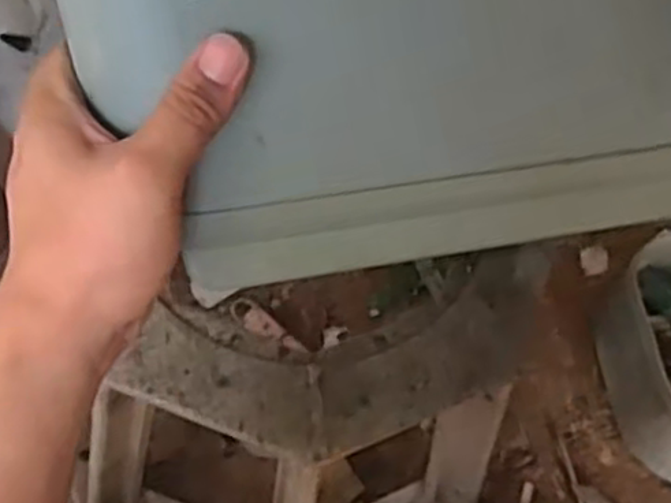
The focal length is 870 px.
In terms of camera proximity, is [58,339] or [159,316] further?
[159,316]

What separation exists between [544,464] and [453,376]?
398 millimetres

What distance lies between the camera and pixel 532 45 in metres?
0.334

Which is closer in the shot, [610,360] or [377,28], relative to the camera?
[377,28]

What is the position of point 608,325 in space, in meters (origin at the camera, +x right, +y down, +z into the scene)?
(0.303, 0.082, 0.990)

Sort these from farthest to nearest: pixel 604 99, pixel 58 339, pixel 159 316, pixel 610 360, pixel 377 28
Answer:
pixel 610 360, pixel 159 316, pixel 604 99, pixel 377 28, pixel 58 339

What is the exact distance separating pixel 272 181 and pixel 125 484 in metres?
0.579

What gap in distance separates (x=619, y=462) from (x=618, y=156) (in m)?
0.697

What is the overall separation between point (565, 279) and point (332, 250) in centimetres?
74.8

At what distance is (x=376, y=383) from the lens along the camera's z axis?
0.618 meters

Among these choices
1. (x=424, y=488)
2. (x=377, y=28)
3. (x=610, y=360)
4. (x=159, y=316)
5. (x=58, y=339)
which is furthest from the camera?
(x=610, y=360)

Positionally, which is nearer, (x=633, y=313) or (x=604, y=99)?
(x=604, y=99)

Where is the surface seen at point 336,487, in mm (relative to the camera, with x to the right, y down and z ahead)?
(1, 247, 929)

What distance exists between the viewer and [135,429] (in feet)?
2.457

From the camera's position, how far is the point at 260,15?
11.82 inches

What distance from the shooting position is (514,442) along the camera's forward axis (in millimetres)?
974

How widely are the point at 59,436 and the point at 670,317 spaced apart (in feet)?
2.717

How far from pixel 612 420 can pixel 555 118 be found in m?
0.724

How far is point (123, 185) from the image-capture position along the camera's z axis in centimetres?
27.7

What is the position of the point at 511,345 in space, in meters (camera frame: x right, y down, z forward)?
(0.131, 0.070, 0.663)

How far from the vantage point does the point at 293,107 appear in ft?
1.037

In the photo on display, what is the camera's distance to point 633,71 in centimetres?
34.8

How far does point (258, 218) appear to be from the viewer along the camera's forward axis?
1.081ft
